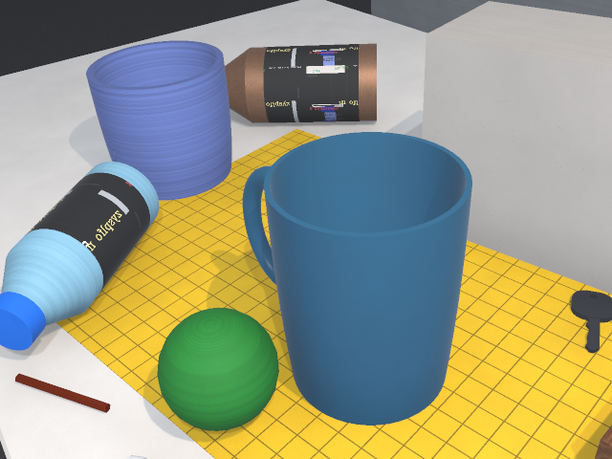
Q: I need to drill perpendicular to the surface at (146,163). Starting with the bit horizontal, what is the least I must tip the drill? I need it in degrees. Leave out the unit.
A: 4
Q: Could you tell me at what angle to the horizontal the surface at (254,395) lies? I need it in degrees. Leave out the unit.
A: 84
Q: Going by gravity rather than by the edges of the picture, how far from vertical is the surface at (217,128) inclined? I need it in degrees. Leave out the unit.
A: 3
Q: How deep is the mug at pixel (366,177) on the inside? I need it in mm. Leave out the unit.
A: 108
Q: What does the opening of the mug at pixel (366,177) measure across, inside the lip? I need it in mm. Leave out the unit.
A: 83
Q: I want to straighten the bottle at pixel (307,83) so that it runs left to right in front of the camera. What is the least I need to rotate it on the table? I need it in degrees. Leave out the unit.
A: 5
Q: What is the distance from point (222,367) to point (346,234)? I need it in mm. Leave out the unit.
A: 85
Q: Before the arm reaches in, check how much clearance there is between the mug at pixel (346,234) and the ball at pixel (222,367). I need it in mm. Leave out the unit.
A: 7
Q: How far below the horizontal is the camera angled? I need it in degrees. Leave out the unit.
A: 34
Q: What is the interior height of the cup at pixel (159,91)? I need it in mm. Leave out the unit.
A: 84
